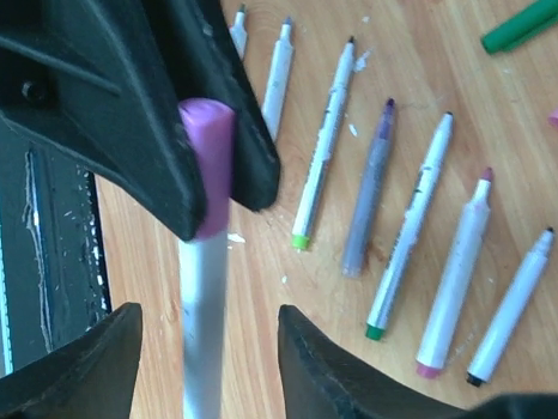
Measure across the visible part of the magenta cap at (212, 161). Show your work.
Actual size: about 2.9 cm
Edges: (205, 99), (220, 230)
Size in the image = sqrt((220 - 205)^2 + (230 - 99)^2) = 132 px
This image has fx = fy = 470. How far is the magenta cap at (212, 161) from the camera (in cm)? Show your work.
Depth = focal length * actual size / size in the image = 470 * 2.9 / 132 = 10.3 cm
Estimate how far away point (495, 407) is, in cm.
3.7
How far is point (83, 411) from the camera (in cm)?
9.2
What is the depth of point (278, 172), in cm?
10.4
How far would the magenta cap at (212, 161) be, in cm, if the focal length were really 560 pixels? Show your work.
Depth = focal length * actual size / size in the image = 560 * 2.9 / 132 = 12.3 cm
